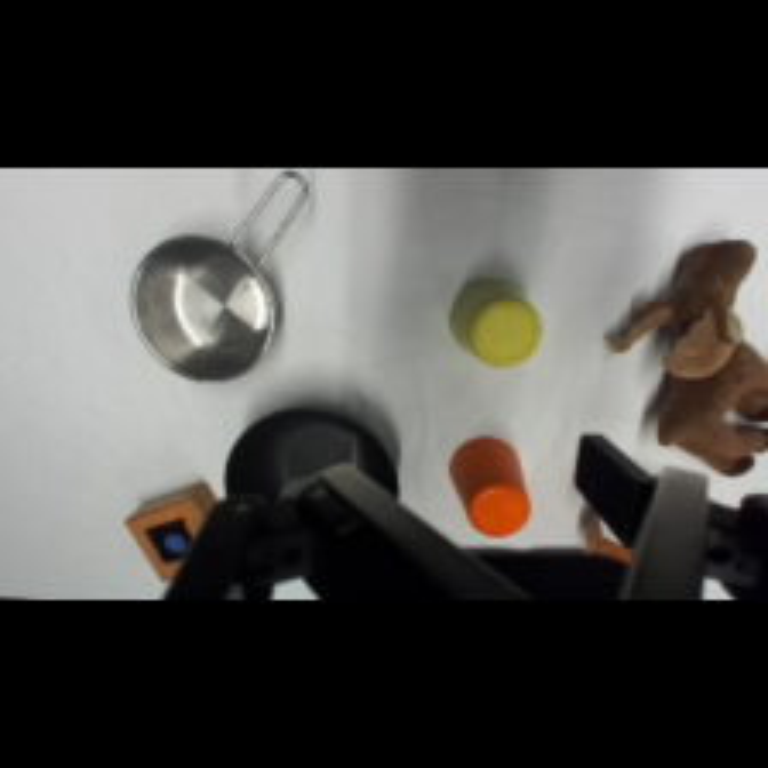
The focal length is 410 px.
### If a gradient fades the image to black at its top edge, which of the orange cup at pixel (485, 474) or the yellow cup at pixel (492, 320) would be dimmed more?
The yellow cup

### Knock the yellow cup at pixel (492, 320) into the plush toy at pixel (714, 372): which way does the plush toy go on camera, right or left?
Right

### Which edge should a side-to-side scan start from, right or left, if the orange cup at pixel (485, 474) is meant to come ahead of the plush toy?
Left

